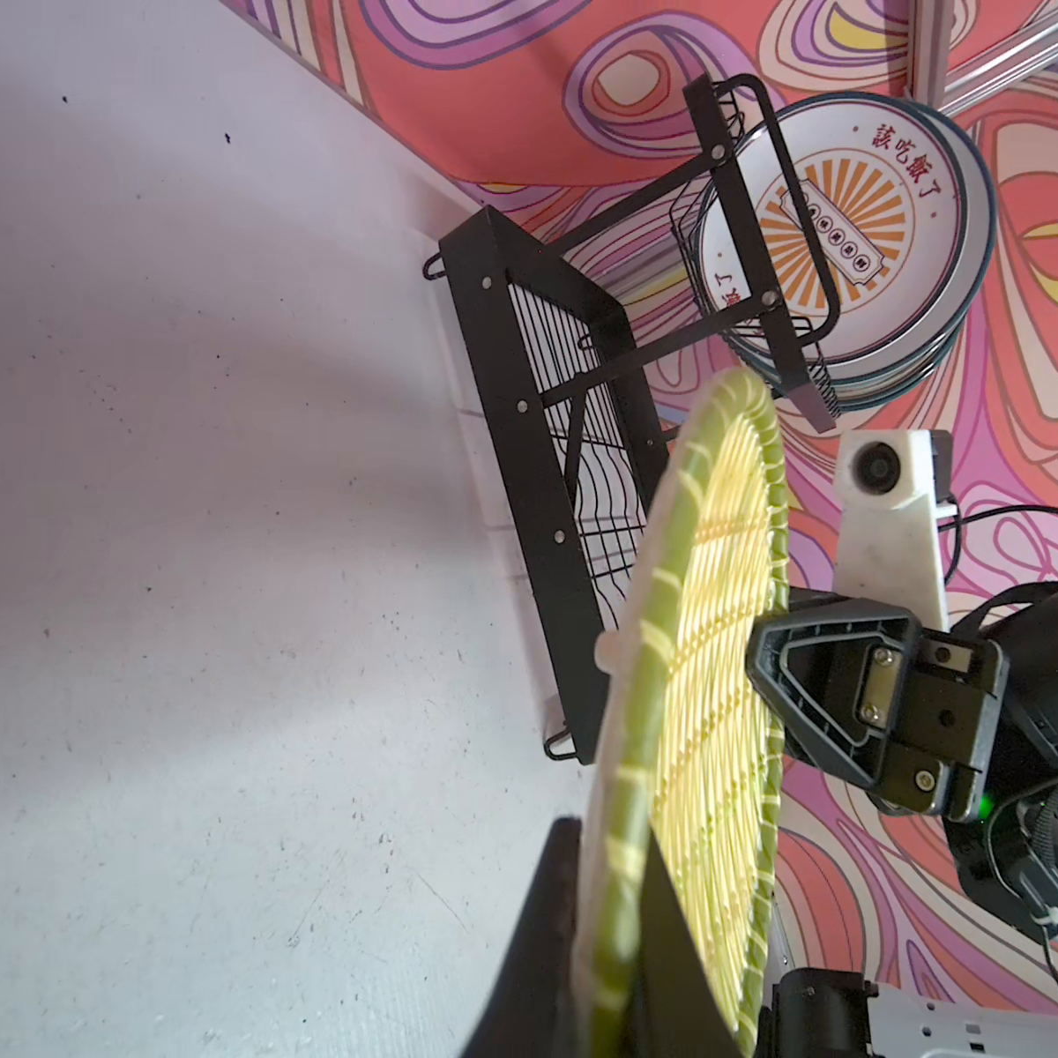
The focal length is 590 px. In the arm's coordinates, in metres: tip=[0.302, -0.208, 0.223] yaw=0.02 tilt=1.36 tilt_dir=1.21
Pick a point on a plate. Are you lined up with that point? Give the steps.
Plate: at (706, 697)
Going straight down, the gripper lands at: (1, 936)
Gap right in the picture ~ 0.061 m
Gap up in the picture ~ 0.047 m
Picture right, in the arm's axes = (cos(yaw), sin(yaw)) = (cos(0.02), sin(0.02)) = (1.000, 0.020)
Picture up, in the arm's axes = (-sin(yaw), cos(yaw)) = (-0.020, 1.000)
Move = gap right * picture right + gap up * picture up = 0.061 * (1.000, 0.020) + 0.047 * (-0.020, 1.000) = (0.060, 0.048) m
Target = tip + move = (0.302, -0.208) + (0.060, 0.048) = (0.362, -0.160) m
Length of the move = sqrt(0.060**2 + 0.048**2) = 0.077 m
Lined up (within 0.02 m)? 0.077 >= 0.02, so no
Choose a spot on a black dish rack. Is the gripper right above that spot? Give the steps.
Black dish rack: at (549, 459)
Going straight down, the gripper lands at: (1, 936)
Gap right in the picture ~ 0.158 m
Gap up in the picture ~ 0.277 m
Picture right, in the arm's axes = (cos(yaw), sin(yaw)) = (cos(0.02), sin(0.02)) = (1.000, 0.020)
Picture up, in the arm's axes = (-sin(yaw), cos(yaw)) = (-0.020, 1.000)
Move = gap right * picture right + gap up * picture up = 0.158 * (1.000, 0.020) + 0.277 * (-0.020, 1.000) = (0.152, 0.280) m
Target = tip + move = (0.302, -0.208) + (0.152, 0.280) = (0.454, 0.072) m
Length of the move = sqrt(0.152**2 + 0.280**2) = 0.319 m
Lined up (within 0.02 m)? 0.319 >= 0.02, so no
